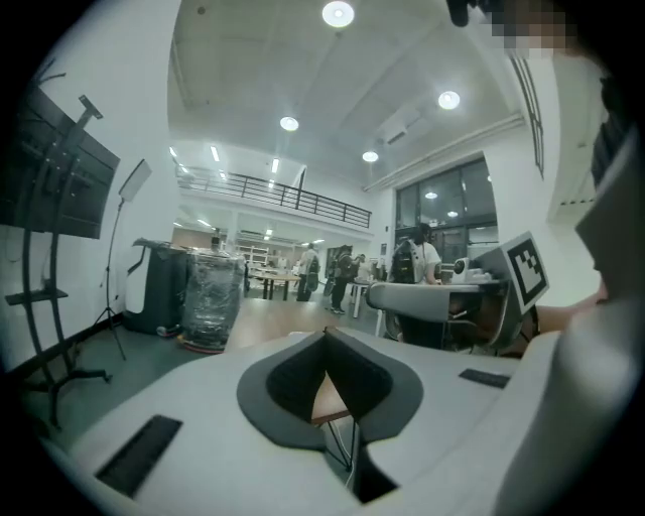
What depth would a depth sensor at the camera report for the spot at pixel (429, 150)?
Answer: roughly 422 cm
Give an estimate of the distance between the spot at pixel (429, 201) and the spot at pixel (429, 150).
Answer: roughly 191 cm
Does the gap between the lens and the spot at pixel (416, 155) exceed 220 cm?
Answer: yes
